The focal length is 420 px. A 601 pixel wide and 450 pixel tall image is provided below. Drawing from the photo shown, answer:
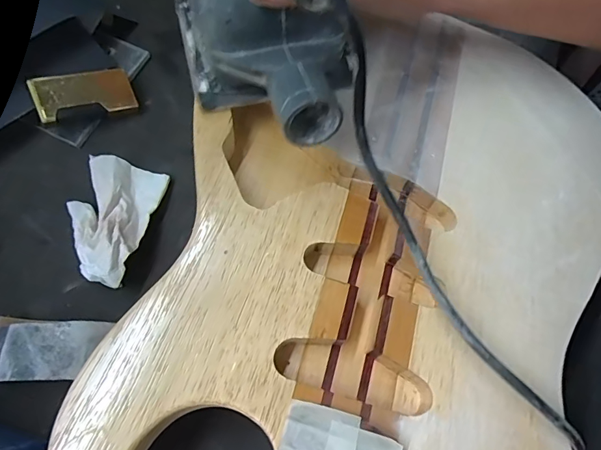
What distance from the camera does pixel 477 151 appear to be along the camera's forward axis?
29.8 centimetres

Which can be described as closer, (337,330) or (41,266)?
(337,330)

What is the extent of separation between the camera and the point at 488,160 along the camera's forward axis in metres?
0.29

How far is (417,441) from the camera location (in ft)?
0.71

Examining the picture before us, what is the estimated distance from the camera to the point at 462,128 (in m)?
0.31

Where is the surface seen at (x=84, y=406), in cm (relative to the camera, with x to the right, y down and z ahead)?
(-10.9, 9.1, 21.2)

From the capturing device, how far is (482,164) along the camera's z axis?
11.54 inches

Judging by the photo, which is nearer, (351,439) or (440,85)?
(351,439)

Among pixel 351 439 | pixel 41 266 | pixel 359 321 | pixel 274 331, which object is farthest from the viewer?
pixel 41 266

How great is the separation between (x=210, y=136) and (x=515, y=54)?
261mm

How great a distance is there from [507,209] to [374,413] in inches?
6.15

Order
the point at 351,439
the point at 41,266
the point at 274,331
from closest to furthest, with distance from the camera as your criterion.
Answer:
the point at 351,439 → the point at 274,331 → the point at 41,266

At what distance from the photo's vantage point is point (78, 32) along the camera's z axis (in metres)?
0.34

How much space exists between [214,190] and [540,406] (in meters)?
0.22

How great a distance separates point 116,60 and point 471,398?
35.8 cm

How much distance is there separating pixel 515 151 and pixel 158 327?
0.866 feet

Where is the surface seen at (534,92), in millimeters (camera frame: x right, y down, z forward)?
(185, -105, 332)

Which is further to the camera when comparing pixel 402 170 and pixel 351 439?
pixel 402 170

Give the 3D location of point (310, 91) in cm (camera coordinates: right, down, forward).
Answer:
(0.5, -7.2, 22.7)

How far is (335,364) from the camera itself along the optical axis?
0.25 metres

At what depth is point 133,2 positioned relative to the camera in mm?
380

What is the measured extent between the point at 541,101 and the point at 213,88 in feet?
0.82

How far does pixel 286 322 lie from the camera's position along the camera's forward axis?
0.24m
